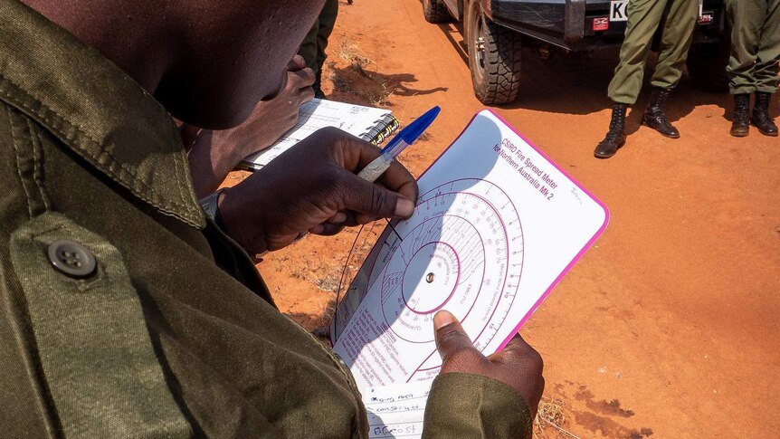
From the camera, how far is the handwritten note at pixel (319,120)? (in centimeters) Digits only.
125.1
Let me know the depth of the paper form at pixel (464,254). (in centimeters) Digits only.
84.6
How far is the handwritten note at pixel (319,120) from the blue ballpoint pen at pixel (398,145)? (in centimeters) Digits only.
38.2
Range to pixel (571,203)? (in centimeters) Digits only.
80.8
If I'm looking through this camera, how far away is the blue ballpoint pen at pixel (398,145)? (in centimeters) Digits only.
88.3
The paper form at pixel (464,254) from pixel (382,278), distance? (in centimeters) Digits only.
8.5
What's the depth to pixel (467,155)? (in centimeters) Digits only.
88.8
